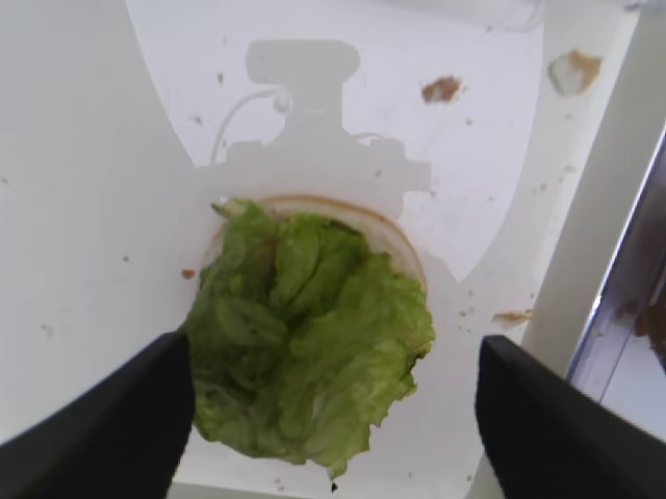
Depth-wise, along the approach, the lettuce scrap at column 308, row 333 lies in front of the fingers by 0.039 metres.
